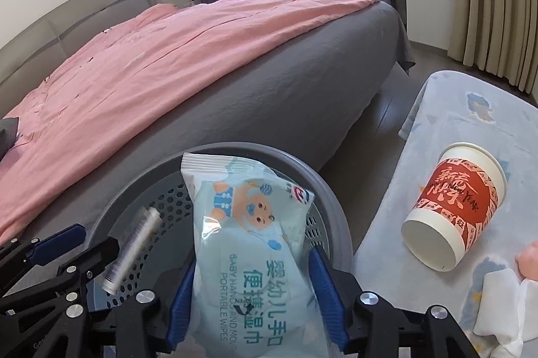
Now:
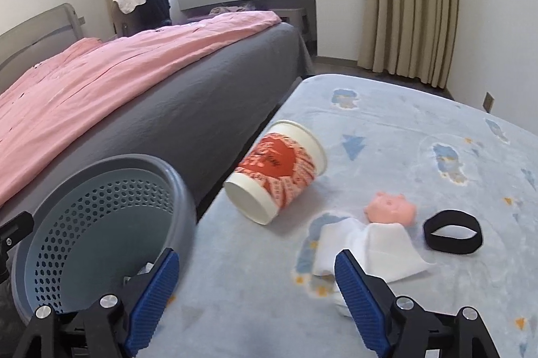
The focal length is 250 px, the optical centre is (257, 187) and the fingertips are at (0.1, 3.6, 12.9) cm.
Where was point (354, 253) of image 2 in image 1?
[519, 316]
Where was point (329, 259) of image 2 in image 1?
[499, 320]
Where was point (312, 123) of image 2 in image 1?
[459, 134]
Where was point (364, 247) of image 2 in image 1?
[524, 308]
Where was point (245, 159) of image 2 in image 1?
[431, 188]
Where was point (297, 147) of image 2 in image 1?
[491, 186]
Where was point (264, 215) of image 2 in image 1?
[447, 264]
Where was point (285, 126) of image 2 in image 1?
[476, 153]
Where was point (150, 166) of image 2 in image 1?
[282, 163]
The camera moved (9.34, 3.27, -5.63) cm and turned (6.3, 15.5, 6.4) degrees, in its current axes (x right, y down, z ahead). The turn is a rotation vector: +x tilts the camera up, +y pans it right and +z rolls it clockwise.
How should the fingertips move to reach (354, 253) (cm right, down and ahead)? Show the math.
Match in image 1: (519, 316)
Lens distortion: too large to triangulate
Depth ≈ 17.2 cm
Right of the camera ≈ 7.2 cm
Down from the camera ≈ 5.0 cm
From the fingertips = (right, down, depth) - fingertips = (7.2, 5.0, 17.2) - (0.1, 3.6, 12.9) = (7.1, 1.4, 4.3) cm
Would closing now pinch that exact spot? no
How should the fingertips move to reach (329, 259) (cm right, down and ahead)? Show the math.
Match in image 1: (499, 320)
Lens distortion: too large to triangulate
Depth ≈ 17.9 cm
Right of the camera ≈ 5.4 cm
Down from the camera ≈ 5.5 cm
From the fingertips = (right, down, depth) - fingertips = (5.4, 5.5, 17.9) - (0.1, 3.6, 12.9) = (5.3, 1.9, 5.0) cm
Would closing now pinch that exact spot? no
